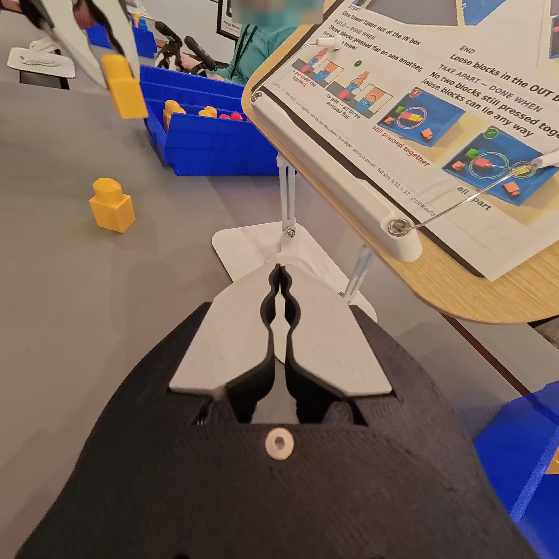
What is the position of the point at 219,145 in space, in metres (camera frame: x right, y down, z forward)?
(-0.103, -0.230, 0.403)

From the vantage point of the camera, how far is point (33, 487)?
0.151 m

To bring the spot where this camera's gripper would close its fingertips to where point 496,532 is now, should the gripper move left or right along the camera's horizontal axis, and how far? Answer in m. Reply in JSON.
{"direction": "right", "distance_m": 0.039}

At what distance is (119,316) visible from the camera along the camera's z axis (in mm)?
235

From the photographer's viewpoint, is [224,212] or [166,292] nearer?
[166,292]

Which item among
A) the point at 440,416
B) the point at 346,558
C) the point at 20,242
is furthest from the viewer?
the point at 20,242

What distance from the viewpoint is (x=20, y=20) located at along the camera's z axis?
39.60 inches

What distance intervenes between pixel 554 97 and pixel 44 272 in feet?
1.401

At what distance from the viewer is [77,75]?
84.7 cm

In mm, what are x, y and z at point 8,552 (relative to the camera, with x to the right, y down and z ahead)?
(-154, 155, 133)

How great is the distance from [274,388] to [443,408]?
0.629 feet

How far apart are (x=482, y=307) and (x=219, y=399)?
14.1 centimetres

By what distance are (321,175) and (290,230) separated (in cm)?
18.7

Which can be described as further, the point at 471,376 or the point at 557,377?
the point at 557,377

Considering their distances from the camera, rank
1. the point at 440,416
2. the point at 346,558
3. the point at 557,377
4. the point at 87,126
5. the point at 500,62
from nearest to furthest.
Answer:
the point at 346,558 < the point at 440,416 < the point at 500,62 < the point at 557,377 < the point at 87,126

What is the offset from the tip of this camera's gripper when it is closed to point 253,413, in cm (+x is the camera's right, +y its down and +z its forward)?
(-2.4, 12.9, 6.7)

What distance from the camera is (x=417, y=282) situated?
0.142 meters

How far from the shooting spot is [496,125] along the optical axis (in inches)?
5.72

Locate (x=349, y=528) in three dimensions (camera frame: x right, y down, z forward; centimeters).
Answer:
(1.2, 4.2, 4.0)

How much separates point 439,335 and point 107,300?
42.6cm

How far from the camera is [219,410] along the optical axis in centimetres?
5.9

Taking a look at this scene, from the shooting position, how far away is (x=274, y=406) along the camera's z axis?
0.222 m

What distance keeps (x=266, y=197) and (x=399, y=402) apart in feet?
1.444

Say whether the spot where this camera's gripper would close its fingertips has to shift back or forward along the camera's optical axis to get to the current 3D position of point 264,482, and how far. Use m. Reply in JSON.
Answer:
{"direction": "back", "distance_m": 0.100}

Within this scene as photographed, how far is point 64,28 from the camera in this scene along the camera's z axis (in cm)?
24.5

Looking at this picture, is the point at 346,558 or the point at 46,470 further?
the point at 46,470

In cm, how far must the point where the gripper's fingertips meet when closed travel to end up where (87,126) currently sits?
53.9
